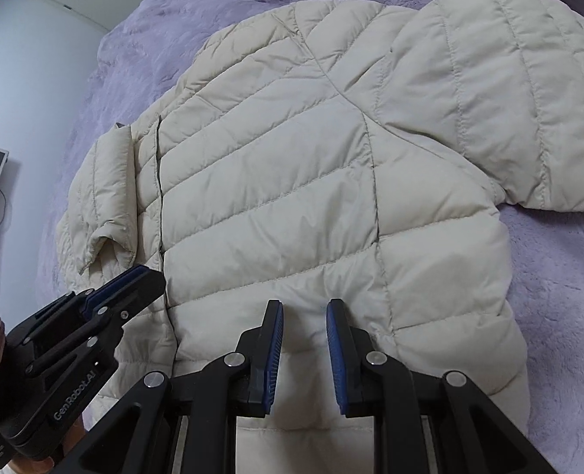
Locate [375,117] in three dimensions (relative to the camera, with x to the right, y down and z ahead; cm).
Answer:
(3.6, -5.3, 10.4)

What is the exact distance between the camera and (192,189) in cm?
15.3

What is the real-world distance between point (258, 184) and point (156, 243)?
0.301 ft

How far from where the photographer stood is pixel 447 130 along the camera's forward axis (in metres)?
0.088

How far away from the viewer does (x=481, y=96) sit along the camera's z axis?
74 millimetres

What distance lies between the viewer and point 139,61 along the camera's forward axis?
37.0 cm

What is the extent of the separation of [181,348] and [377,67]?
7.76 inches

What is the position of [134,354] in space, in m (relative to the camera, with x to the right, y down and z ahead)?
(-0.121, 0.089, 0.162)

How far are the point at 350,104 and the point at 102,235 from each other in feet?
0.650

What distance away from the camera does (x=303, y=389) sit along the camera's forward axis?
0.380 feet

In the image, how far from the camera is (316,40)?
13.2 centimetres

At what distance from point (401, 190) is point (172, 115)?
182 millimetres

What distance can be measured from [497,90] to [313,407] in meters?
0.165

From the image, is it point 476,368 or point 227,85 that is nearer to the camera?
point 476,368

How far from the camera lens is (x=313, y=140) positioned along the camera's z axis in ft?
0.391

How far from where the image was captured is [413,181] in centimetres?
9.5

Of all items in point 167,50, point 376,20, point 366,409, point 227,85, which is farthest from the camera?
point 167,50

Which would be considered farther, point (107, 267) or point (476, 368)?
point (107, 267)

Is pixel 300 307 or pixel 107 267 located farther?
pixel 107 267

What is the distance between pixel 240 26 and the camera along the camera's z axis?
16.2cm

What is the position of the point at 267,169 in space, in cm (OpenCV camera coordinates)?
(-1.2, -3.3, 12.8)

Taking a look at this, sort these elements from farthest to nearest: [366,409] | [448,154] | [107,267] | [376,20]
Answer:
1. [107,267]
2. [376,20]
3. [448,154]
4. [366,409]

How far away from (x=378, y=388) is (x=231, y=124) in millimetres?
155
